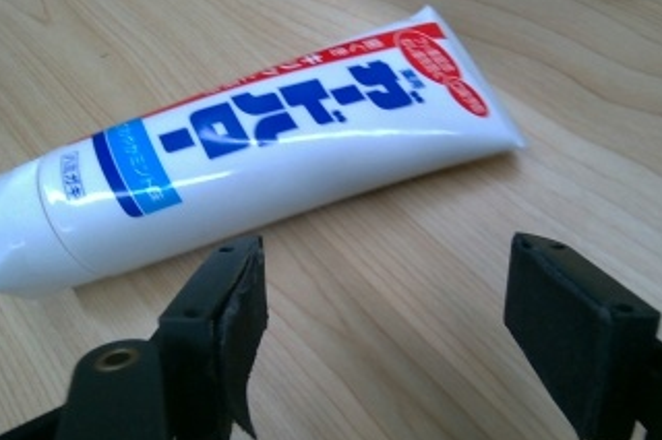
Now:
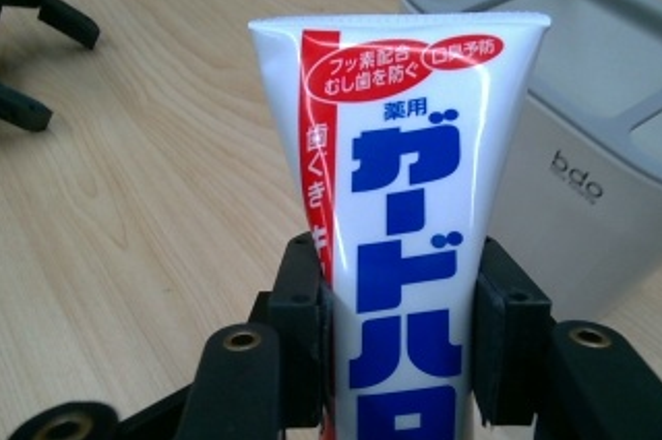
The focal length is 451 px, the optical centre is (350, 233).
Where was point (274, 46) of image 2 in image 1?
moved
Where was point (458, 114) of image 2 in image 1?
moved
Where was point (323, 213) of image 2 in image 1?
moved
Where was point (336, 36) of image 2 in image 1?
moved
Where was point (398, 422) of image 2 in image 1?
out of view
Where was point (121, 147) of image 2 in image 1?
out of view
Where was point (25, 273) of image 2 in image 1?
out of view
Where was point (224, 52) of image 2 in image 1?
out of view
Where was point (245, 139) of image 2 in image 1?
out of view
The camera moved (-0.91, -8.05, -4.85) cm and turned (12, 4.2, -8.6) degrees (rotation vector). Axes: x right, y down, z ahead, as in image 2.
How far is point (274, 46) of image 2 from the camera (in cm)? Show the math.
In image 1: it moved, so can't triangulate
Depth by eye ≈ 7.6 cm
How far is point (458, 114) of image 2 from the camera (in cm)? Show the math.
In image 1: it moved, so can't triangulate
Depth by eye ≈ 7.5 cm
